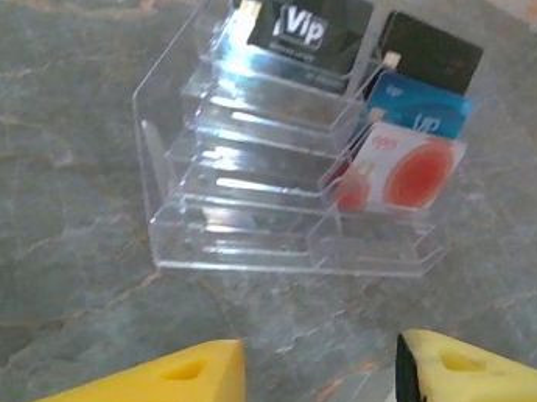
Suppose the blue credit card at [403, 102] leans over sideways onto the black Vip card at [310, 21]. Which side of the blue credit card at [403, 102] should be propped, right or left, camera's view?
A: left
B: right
A
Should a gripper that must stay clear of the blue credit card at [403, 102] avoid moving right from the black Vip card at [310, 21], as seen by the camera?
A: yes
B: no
A
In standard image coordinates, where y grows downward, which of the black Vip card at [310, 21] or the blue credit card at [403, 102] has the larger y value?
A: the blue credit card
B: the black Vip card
A
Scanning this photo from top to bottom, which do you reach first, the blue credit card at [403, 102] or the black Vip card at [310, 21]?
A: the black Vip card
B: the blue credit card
A
